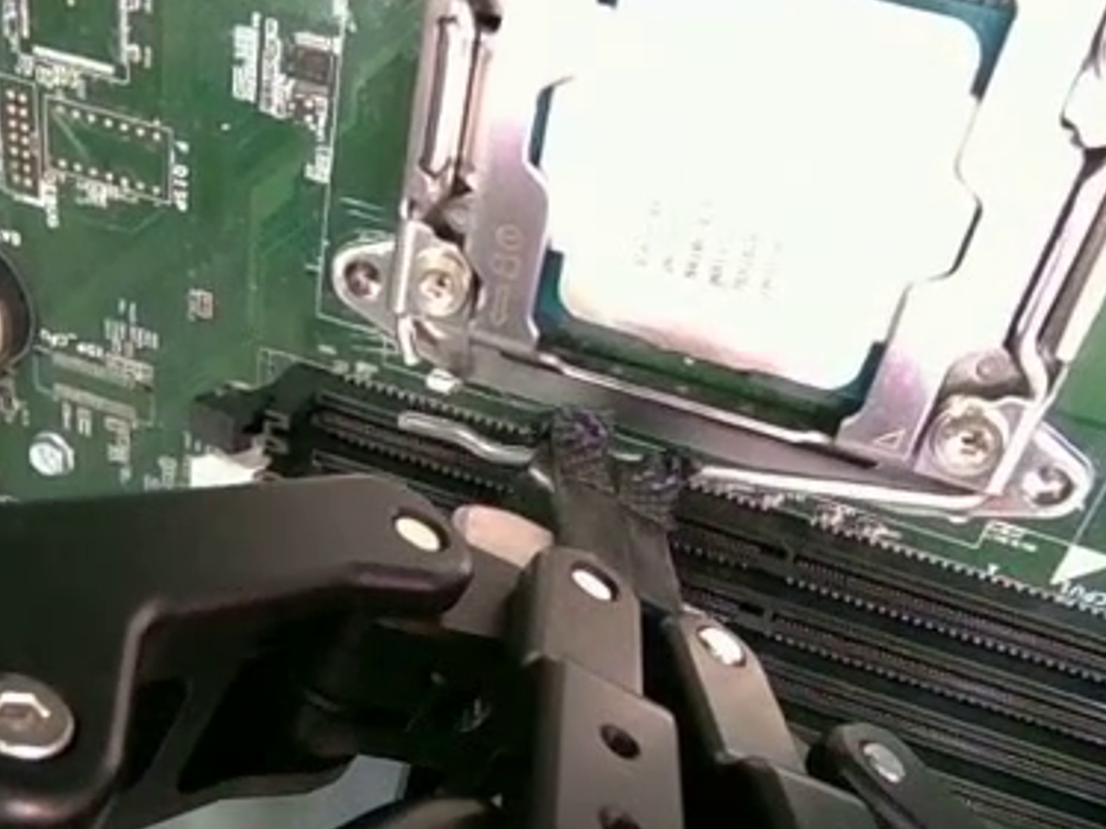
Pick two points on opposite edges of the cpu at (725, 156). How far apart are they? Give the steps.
Physical size ≈ 4.8 cm
Edge pixels: (555, 108), (966, 226)
Size in the image = √((966 − 555)² + (226 − 108)²) = 428 px
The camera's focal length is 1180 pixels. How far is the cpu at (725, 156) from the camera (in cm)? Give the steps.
Distance = focal length × physical size ÷ size in the image = 1180 × 4.8 ÷ 428 = 13.2 cm
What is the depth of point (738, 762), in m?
0.103
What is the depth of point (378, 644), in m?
0.107
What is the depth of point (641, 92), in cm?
13.1
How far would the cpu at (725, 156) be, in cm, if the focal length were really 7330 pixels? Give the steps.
Distance = focal length × physical size ÷ size in the image = 7330 × 4.8 ÷ 428 = 82.2 cm
